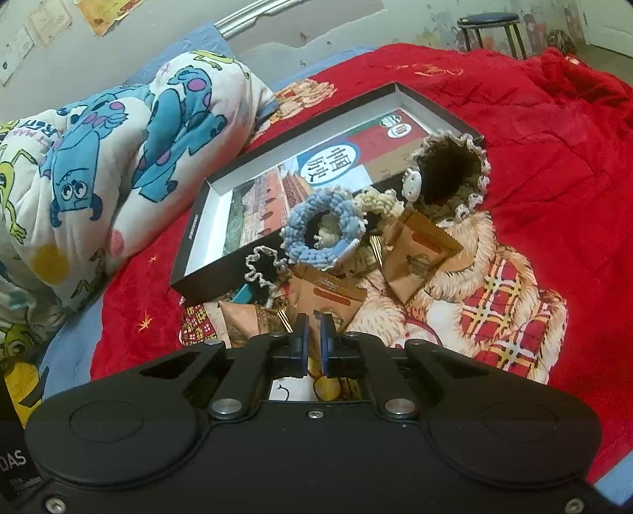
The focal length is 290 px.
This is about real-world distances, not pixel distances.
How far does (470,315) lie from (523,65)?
415 millimetres

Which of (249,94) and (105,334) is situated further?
(249,94)

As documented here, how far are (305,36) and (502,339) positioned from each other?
53.34 inches

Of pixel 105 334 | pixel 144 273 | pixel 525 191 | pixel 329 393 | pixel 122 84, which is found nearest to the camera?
pixel 329 393

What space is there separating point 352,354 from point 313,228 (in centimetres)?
15.3

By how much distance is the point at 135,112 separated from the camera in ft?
1.560

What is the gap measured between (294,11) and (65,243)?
1.229m

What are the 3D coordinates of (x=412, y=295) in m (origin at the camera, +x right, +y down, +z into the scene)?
(0.066, 0.032, 0.191)

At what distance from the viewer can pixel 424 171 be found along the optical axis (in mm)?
207

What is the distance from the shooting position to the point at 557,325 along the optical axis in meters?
0.114

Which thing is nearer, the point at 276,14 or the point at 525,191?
the point at 525,191

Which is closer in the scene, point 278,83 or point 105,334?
point 105,334

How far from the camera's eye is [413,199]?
0.698 ft

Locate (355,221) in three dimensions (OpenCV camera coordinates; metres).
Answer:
(0.028, -0.019, 0.203)

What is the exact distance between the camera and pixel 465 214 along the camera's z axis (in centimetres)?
20.6

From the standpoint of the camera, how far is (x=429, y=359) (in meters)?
0.076

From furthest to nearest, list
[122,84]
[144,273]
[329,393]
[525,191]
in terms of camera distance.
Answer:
[122,84]
[144,273]
[525,191]
[329,393]

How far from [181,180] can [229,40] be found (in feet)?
3.065

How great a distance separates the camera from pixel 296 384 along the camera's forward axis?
185 mm

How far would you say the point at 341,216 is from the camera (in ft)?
0.676

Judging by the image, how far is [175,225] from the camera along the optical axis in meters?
0.475

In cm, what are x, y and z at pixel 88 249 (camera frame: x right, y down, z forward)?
(-42.8, 0.2, 43.7)

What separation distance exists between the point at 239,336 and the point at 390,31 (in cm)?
148.9
